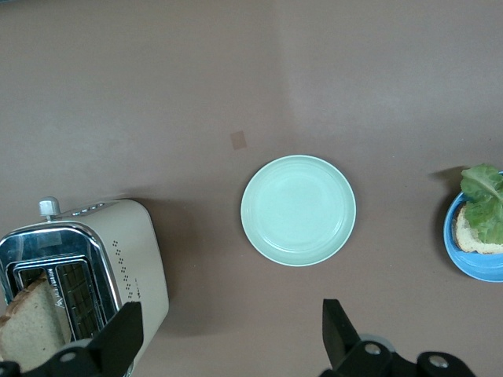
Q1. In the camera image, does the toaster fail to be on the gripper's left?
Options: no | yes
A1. no

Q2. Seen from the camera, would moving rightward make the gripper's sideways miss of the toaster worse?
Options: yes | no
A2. yes

